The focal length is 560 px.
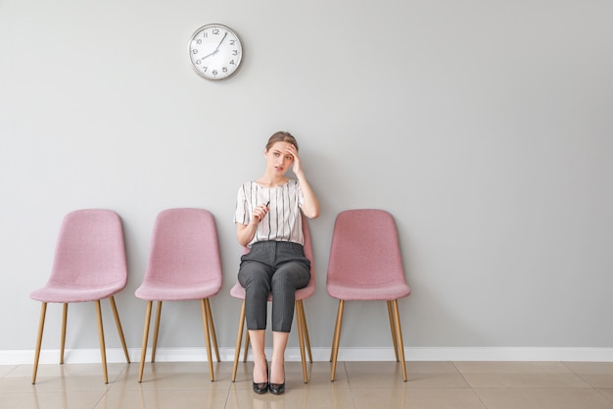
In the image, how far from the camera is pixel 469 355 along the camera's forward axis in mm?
3277

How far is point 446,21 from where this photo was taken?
3.19 metres

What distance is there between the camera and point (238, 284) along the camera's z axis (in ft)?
9.98

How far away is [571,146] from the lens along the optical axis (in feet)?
10.7

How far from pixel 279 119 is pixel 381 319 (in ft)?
4.28

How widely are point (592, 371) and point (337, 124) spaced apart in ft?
6.52

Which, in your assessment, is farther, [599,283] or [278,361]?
[599,283]

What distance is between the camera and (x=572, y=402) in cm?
268

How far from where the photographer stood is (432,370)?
312 centimetres

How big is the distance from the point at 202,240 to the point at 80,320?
843 mm

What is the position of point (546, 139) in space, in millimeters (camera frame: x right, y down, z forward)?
(1395, -375, 3248)

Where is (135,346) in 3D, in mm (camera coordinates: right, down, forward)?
(-995, 827, 3258)

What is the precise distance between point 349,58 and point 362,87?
18 cm

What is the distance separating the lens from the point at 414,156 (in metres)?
3.25

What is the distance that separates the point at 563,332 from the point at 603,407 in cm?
69

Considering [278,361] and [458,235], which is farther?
[458,235]

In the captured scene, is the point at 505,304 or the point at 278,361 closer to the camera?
the point at 278,361

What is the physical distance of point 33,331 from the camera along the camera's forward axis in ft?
10.6

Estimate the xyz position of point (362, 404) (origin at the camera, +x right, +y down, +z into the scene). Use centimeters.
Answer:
(27, 94, 264)

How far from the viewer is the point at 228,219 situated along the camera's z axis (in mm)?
3252

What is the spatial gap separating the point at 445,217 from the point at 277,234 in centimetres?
100
